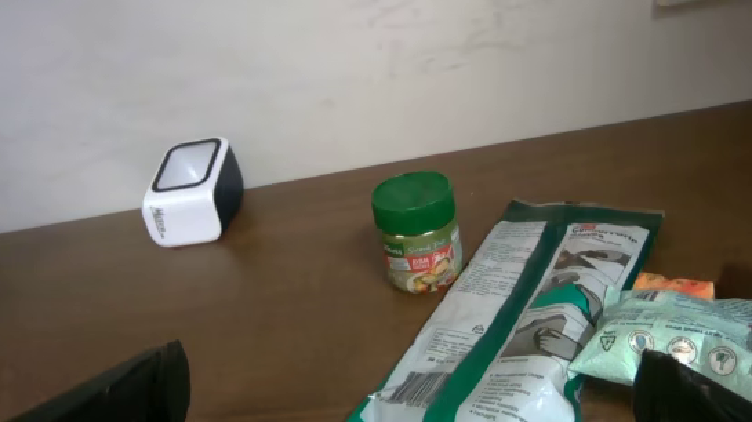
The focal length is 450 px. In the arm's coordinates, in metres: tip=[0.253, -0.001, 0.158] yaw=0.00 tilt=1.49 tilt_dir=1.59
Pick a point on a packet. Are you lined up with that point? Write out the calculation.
Packet: pixel (476, 397)
Going straight down, the gripper lands: below the image
Offset right in the image ≈ 0.015 m
Offset up in the image ≈ 0.096 m
Image right, in the arm's axes = (cos(yaw), sin(yaw)) = (cos(0.00), sin(0.00)) = (1.000, 0.000)
Image up, in the arm's axes = (-sin(yaw), cos(yaw)) = (0.000, 1.000)
Move = offset right * image right + offset up * image up = 0.015 * (1.000, 0.000) + 0.096 * (0.000, 1.000) = (0.015, 0.096) m
New position = tip + move = (0.253, -0.001) + (0.015, 0.096) = (0.268, 0.095) m
Distance to move = sqrt(0.015^2 + 0.096^2) = 0.097 m
Lined up (within 0.02 m)? 0.097 >= 0.02, so no
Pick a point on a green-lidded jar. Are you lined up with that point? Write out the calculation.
Green-lidded jar: pixel (411, 199)
Going straight down, the gripper lands: below the image
Offset right in the image ≈ -0.009 m
Offset up in the image ≈ 0.240 m
Image right, in the arm's axes = (cos(yaw), sin(yaw)) = (cos(0.00), sin(0.00)) = (1.000, 0.000)
Image up, in the arm's axes = (-sin(yaw), cos(yaw)) = (0.000, 1.000)
Move = offset right * image right + offset up * image up = -0.009 * (1.000, 0.000) + 0.240 * (0.000, 1.000) = (-0.009, 0.240) m
New position = tip + move = (0.253, -0.001) + (-0.009, 0.240) = (0.244, 0.239) m
Distance to move = sqrt((-0.009)^2 + 0.240^2) = 0.240 m
Lined up (within 0.02 m)? 0.240 >= 0.02, so no
